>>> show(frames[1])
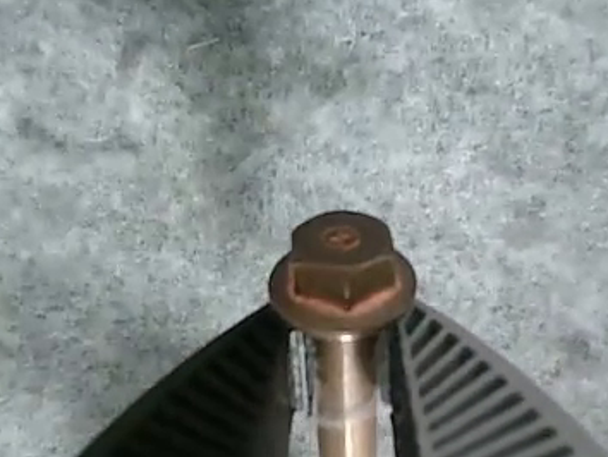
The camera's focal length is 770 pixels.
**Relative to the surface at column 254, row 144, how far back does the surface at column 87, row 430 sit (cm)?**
5.1 centimeters

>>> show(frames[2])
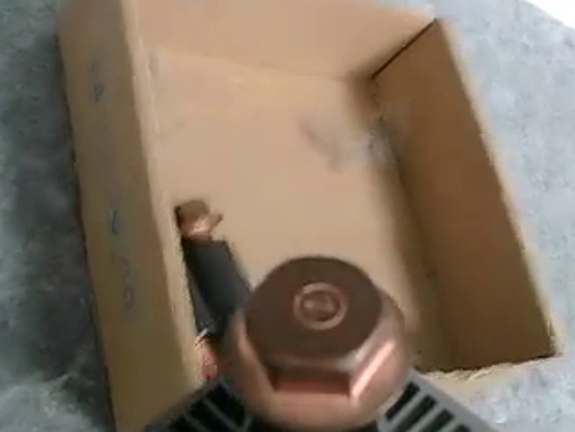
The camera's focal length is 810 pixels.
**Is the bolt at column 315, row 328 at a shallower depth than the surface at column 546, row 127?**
yes

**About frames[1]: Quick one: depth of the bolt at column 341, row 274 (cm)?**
11.2 centimeters

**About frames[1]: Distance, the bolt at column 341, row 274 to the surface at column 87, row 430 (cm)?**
14.1 centimeters

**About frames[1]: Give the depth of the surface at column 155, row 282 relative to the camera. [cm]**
19.8 centimeters

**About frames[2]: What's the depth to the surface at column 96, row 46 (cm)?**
27.3 centimeters

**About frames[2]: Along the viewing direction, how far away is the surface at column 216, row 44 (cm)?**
33.4 centimeters

